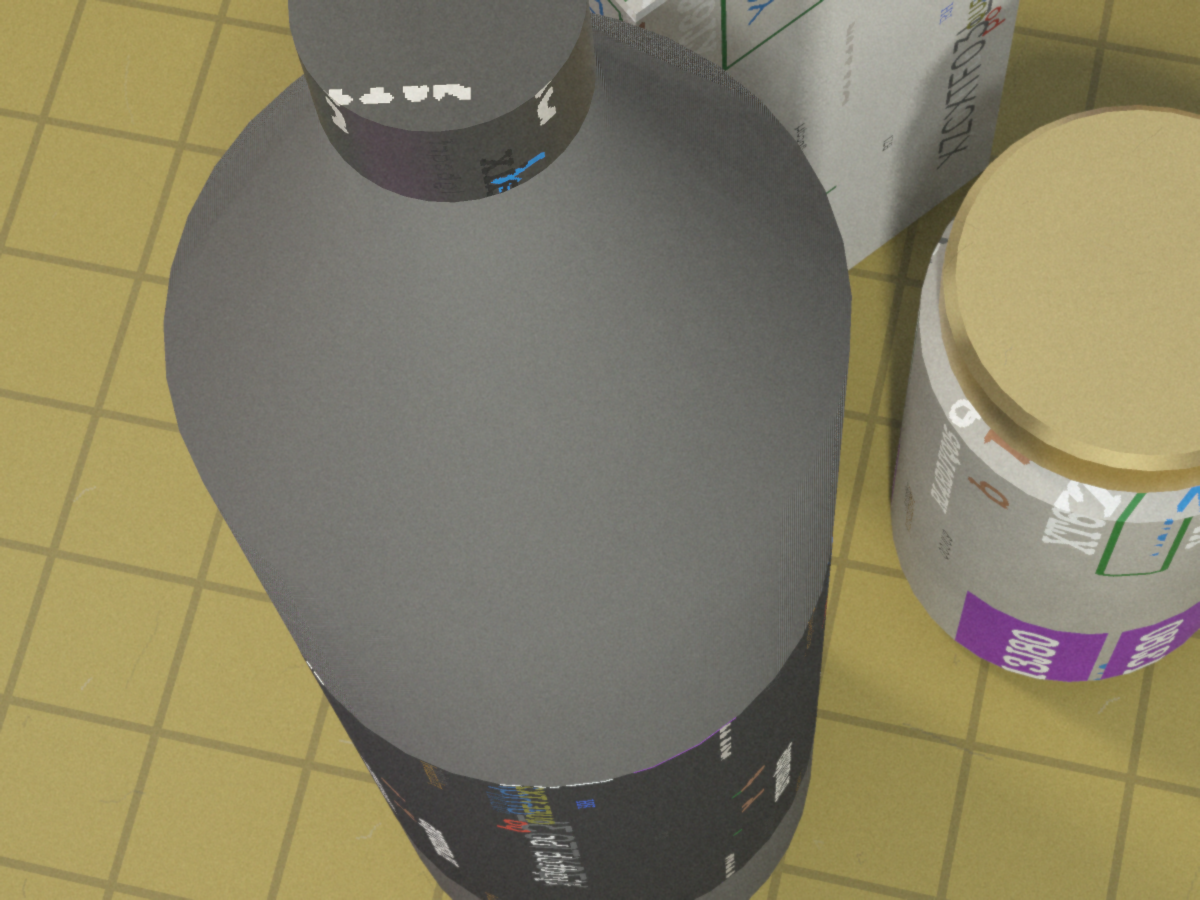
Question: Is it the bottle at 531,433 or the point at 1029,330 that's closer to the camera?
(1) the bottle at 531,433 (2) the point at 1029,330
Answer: (1) the bottle at 531,433

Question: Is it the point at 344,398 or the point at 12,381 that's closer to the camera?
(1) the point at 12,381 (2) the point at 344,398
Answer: (2) the point at 344,398

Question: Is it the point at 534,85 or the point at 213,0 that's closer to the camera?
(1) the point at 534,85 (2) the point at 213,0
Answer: (1) the point at 534,85

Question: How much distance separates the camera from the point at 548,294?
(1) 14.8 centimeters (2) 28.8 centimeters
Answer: (2) 28.8 centimeters

